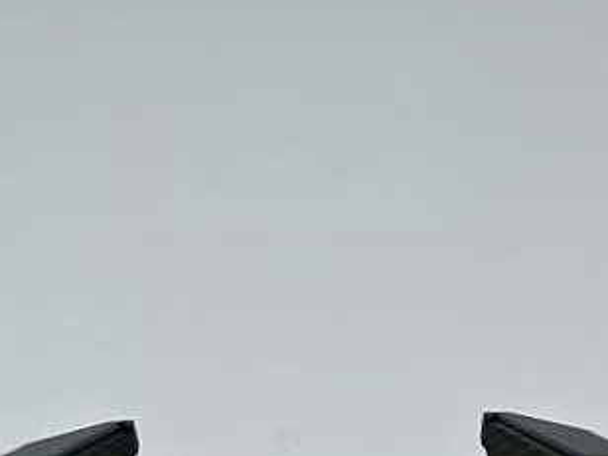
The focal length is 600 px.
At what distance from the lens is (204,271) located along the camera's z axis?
618 millimetres

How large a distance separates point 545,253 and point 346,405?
9.41 inches

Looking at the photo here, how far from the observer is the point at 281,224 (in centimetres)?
60.4

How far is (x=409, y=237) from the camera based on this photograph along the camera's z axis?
22.70 inches

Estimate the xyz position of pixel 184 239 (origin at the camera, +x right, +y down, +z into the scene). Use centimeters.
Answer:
(-12.0, 1.3, 62.3)

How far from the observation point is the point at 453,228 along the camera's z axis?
0.570 m

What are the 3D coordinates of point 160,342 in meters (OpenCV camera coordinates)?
(-0.151, 0.119, 0.626)

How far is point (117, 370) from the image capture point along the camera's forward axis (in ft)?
2.086

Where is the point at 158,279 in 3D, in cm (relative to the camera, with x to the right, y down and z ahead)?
(-14.9, 5.4, 62.8)

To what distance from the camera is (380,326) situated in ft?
1.896

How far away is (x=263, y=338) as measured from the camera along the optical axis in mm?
603

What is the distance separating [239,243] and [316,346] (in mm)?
128

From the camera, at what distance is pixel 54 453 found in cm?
7.3

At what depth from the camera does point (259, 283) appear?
0.606m
